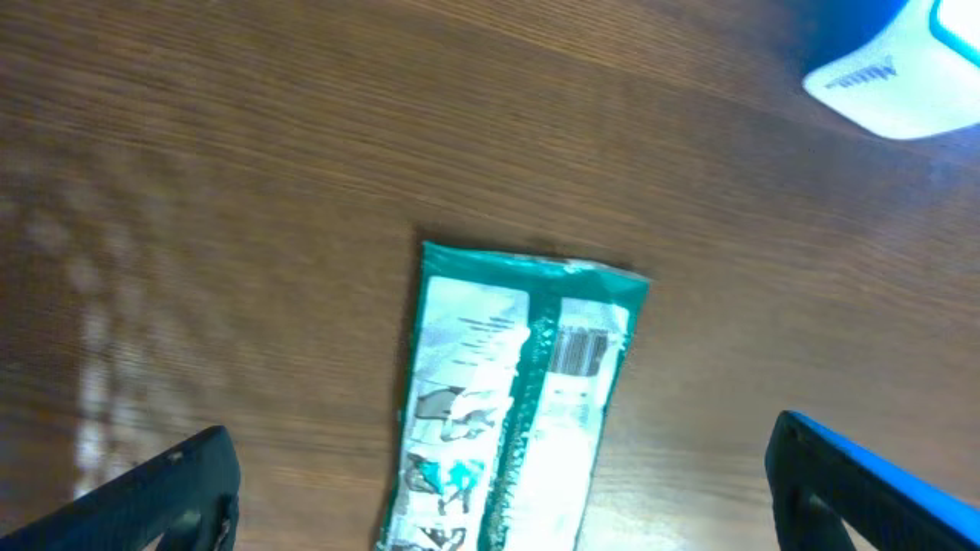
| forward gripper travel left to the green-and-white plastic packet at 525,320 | 18.4 cm |
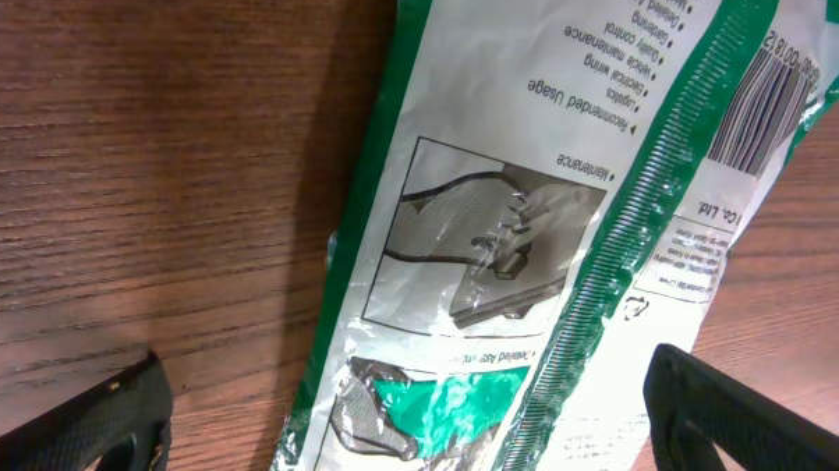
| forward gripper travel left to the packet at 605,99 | 2.5 cm |
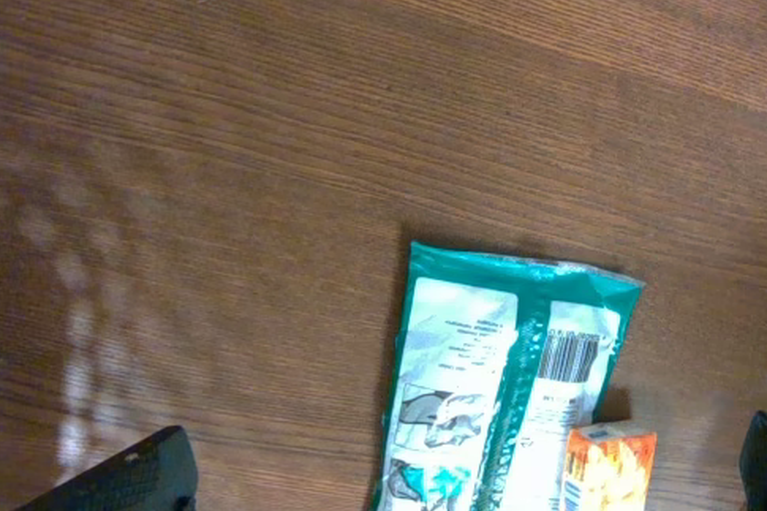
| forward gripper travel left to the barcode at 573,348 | 18.5 cm |
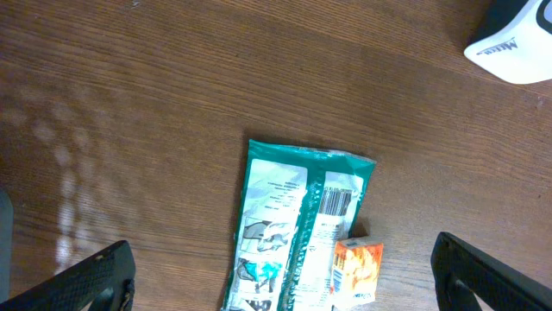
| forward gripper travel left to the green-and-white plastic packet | 18.4 cm |
